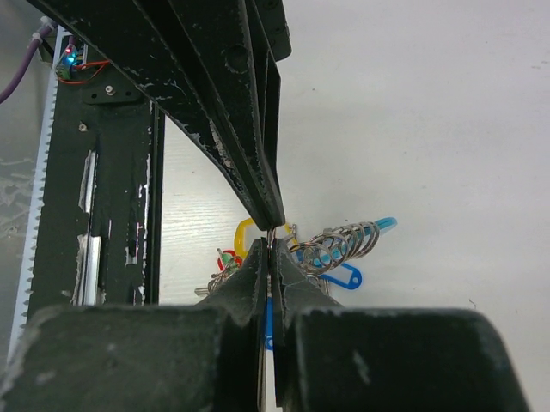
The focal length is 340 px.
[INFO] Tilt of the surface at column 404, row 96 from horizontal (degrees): 0 deg
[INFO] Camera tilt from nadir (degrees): 17 deg
